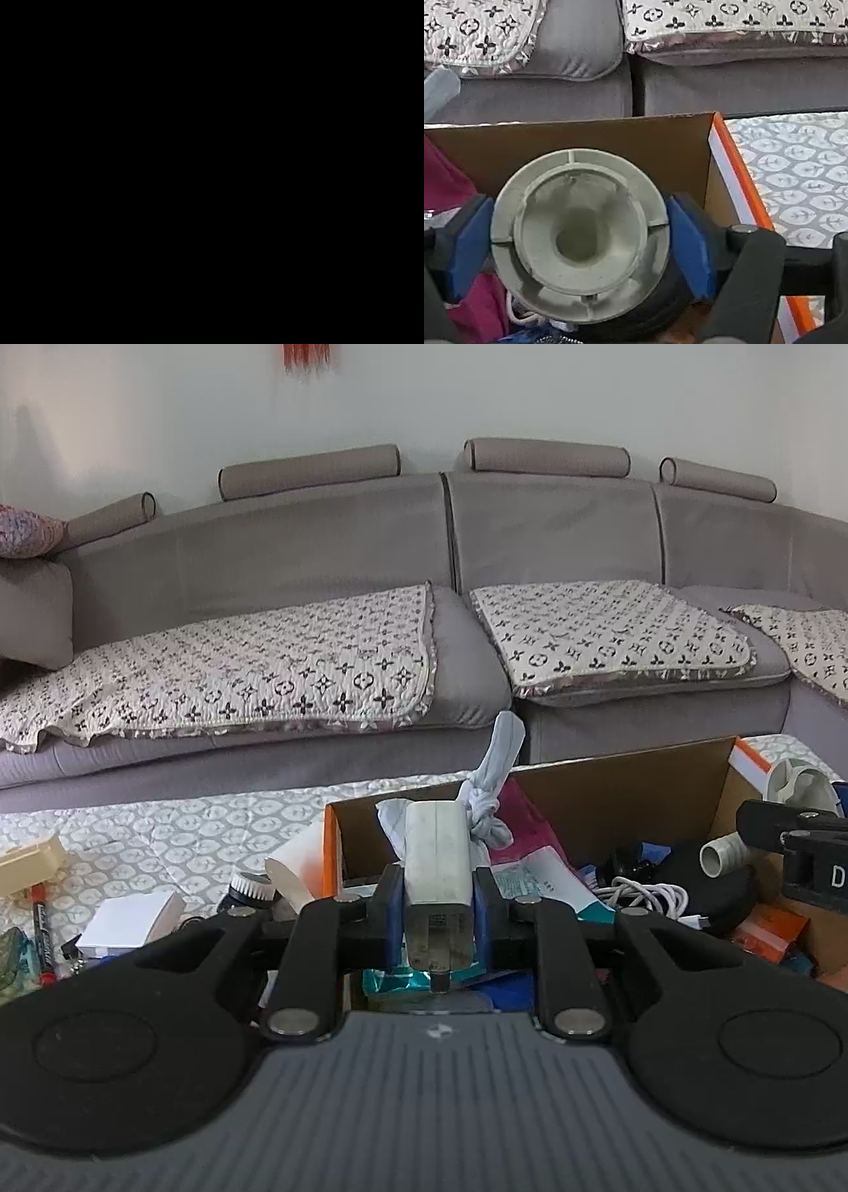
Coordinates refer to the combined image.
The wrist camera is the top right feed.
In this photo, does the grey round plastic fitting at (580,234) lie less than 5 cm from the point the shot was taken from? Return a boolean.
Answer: false
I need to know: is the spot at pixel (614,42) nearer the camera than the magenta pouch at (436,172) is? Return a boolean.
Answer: false
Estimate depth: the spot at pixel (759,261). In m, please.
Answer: It's roughly 0.083 m from the lens.
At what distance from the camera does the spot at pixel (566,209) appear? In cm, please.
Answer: Depth: 11.4 cm.
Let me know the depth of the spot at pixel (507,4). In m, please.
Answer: 0.649 m.
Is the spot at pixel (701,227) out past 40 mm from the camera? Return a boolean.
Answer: true
